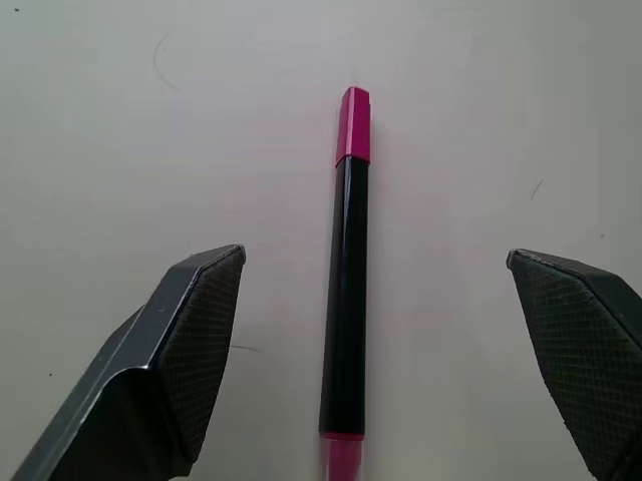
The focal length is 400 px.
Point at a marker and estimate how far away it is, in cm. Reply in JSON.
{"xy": [346, 301], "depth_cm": 11.6}
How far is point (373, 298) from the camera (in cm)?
12.9
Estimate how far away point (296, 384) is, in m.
0.115
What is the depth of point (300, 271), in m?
0.127
